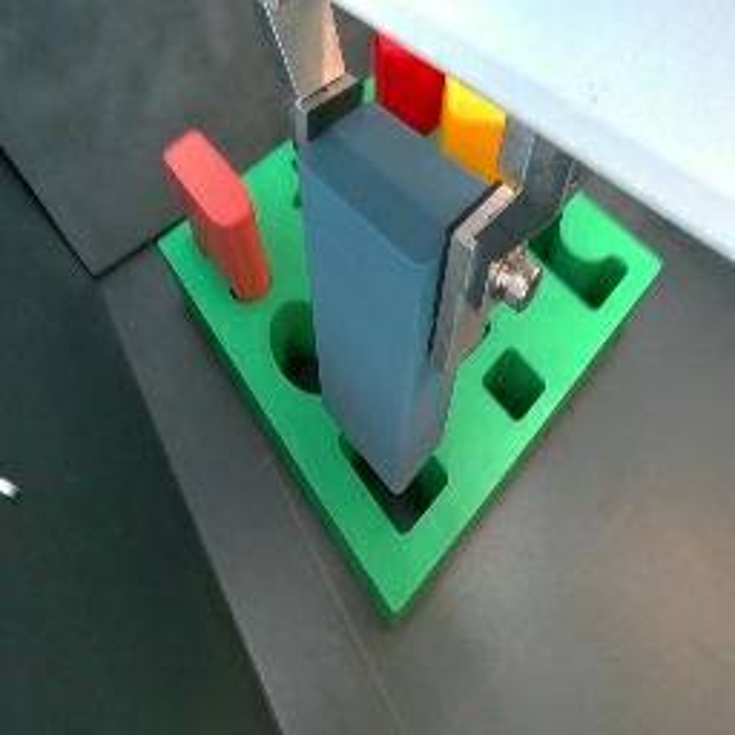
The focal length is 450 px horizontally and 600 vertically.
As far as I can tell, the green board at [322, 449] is 23.8 centimeters from the camera.
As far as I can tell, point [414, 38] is 8.2 centimeters from the camera.
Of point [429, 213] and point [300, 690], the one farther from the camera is point [300, 690].
